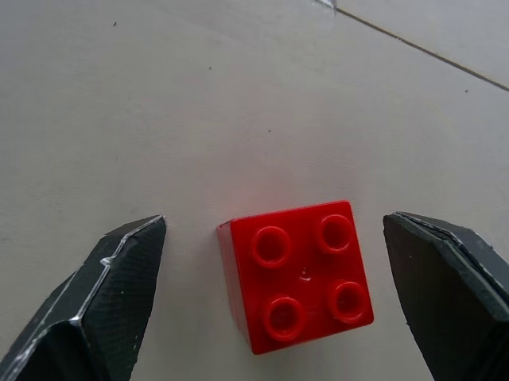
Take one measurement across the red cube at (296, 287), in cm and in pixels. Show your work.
Physical span ≈ 3.6 cm
Endpoints: (281, 211), (307, 340)
Apparent span = sqrt((307 - 281)^2 + (340 - 211)^2) = 132 px
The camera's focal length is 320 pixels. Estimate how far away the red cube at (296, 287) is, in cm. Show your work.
Distance = focal length * physical span / apparent span = 320 * 3.6 / 132 = 8.7 cm
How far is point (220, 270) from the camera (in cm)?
10.5
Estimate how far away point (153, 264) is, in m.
0.087
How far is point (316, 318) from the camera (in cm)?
8.6
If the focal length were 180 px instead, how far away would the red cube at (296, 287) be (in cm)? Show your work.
Distance = focal length * physical span / apparent span = 180 * 3.6 / 132 = 4.9 cm
